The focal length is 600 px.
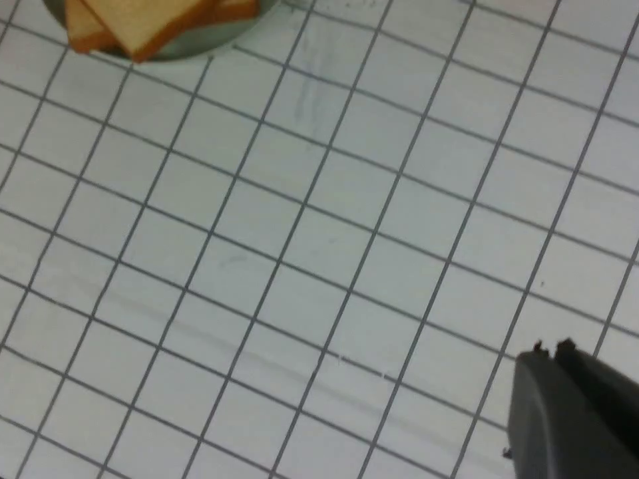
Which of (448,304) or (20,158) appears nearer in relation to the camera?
(448,304)

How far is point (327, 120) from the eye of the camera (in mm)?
386

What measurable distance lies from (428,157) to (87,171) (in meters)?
0.221

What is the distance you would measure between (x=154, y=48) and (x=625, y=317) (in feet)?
1.043

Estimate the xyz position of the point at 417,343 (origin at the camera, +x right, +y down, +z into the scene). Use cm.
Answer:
(5.8, 6.2, 35.9)

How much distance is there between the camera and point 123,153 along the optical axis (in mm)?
397

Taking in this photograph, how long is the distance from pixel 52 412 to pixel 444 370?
0.804 ft

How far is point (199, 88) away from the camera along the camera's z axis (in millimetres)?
398

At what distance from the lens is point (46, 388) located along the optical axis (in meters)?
0.382

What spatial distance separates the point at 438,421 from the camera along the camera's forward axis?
13.83 inches

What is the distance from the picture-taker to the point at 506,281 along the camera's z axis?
35.8 centimetres

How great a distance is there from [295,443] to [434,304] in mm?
117

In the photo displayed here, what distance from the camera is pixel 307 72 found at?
39.2 cm

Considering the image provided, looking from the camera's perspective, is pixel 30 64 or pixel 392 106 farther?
pixel 30 64

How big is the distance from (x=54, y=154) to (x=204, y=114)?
10.4 cm

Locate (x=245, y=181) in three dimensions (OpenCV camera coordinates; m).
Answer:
(-0.047, -0.037, 0.386)

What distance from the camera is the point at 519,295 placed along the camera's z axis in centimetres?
35.6

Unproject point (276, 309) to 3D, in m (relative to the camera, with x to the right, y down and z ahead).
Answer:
(-0.027, 0.043, 0.371)

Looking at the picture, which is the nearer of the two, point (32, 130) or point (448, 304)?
point (448, 304)

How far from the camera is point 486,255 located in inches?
14.25

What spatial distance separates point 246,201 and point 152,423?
150mm
